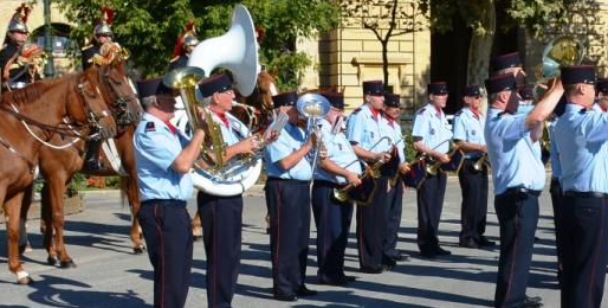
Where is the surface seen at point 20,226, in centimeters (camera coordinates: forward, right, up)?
(1305, -299, -76)

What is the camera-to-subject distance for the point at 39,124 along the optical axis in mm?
12503

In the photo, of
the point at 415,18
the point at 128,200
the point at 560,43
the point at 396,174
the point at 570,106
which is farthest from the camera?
the point at 415,18

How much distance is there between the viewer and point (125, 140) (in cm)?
1419

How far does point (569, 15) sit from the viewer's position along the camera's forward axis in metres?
35.6

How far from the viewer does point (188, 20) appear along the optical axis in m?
20.7

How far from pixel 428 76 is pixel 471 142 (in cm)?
2444

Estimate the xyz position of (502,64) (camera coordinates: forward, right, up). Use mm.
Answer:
(10556, 1812, 817)

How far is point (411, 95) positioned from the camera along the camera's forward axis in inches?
1435

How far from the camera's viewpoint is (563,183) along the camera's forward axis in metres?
8.24

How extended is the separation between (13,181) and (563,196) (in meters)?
6.19

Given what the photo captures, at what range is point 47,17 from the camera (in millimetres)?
23257

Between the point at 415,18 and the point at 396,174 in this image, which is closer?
the point at 396,174

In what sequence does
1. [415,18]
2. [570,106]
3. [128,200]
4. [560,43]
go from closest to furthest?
1. [570,106]
2. [560,43]
3. [128,200]
4. [415,18]

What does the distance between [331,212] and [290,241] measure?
92 centimetres

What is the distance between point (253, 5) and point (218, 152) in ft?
42.6

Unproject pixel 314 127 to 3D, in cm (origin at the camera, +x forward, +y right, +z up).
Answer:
(1051, 9, 24)

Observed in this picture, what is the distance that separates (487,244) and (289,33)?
393 inches

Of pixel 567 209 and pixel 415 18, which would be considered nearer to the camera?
pixel 567 209

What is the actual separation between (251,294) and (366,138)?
2.16 meters

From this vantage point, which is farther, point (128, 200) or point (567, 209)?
point (128, 200)

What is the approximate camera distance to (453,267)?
12509 millimetres

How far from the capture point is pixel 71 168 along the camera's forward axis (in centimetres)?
1322
